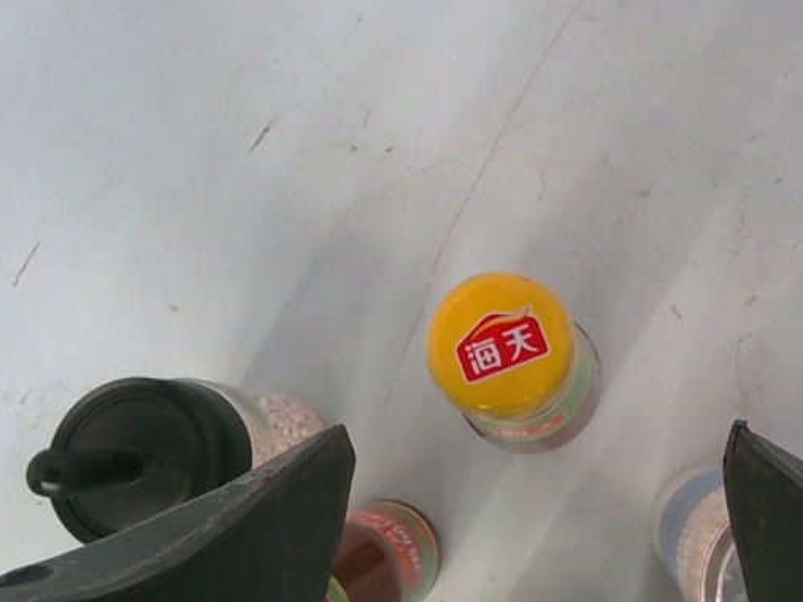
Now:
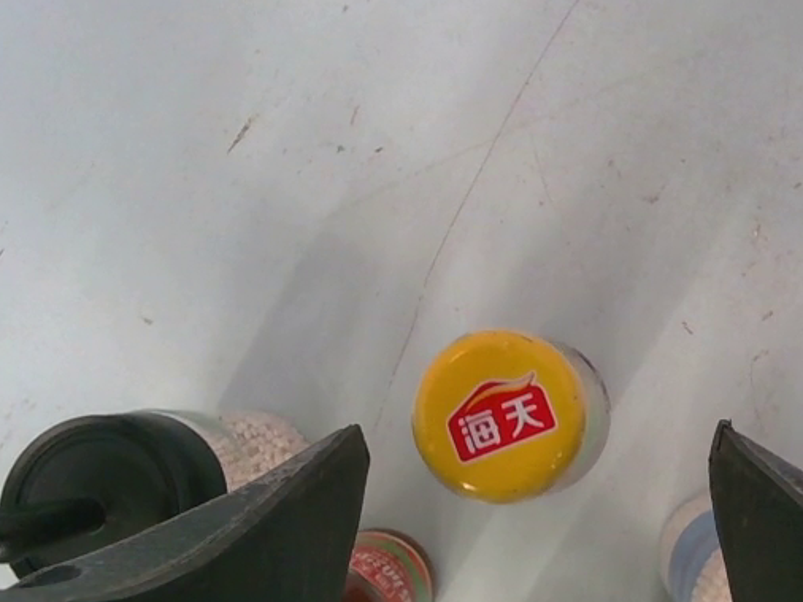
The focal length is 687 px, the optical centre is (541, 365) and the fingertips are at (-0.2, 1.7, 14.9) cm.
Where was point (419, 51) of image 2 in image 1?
[427, 59]
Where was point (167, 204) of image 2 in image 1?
[192, 200]
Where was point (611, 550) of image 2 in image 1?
[607, 521]
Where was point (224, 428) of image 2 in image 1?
[249, 400]
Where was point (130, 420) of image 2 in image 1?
[171, 383]
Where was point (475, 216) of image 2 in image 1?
[478, 210]
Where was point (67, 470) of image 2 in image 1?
[111, 426]
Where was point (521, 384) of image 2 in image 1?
[519, 316]
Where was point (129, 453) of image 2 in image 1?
[168, 413]
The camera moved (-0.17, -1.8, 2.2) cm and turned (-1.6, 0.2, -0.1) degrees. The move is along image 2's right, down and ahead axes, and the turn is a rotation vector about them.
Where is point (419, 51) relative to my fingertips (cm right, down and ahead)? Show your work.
In image 1: (427, 59)
Lens distortion: small
With the camera's turn undone = (427, 59) rotated by (1.6, -0.2, 0.1) degrees = (424, 35)
Parallax in y = 35 - 51 = -16 px
Pixels from centre = 35 - 365 = -330 px
Depth = (focal length * move down - pixels from centre * move ahead) / parallax = (687 * (-1.8) - (-330) * 2.2) / (-16) = (-1236.6 - (-726)) / (-16) = -510.6 / (-16) = 31.9 cm
Right of the camera ~ -5.8 cm
Down from the camera ~ -14.7 cm
Offset = (right, down, depth) - fingertips = (-5.8, -14.7, 31.9) - (-0.2, 1.7, 14.9) = (-5.6, -16.4, 17.0) cm
Between the fingers? no
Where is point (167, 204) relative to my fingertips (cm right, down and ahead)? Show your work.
In image 1: (192, 200)
Lens distortion: small
With the camera's turn undone = (192, 200) rotated by (1.6, -0.2, 0.1) degrees = (187, 179)
Parallax in y = 179 - 204 = -25 px
Pixels from centre = 179 - 365 = -186 px
Depth = (focal length * move down - pixels from centre * move ahead) / parallax = (687 * (-1.8) - (-186) * 2.2) / (-25) = (-1236.6 - (-409.2)) / (-25) = -827.4 / (-25) = 33.1 cm
Right of the camera ~ -18.2 cm
Down from the camera ~ -7.9 cm
Offset = (right, down, depth) - fingertips = (-18.2, -7.9, 33.1) - (-0.2, 1.7, 14.9) = (-18.0, -9.6, 18.2) cm
Between the fingers? no
